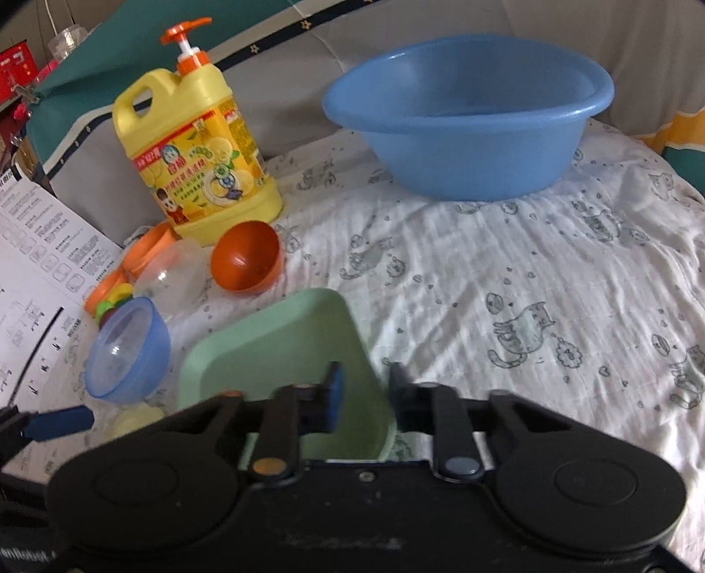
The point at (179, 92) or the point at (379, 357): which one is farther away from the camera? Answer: The point at (179, 92)
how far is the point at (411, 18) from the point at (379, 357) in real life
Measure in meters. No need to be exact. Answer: 0.40 m
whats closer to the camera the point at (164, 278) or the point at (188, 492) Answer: The point at (188, 492)
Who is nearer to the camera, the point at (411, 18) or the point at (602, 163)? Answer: The point at (602, 163)
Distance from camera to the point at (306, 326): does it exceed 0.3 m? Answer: No
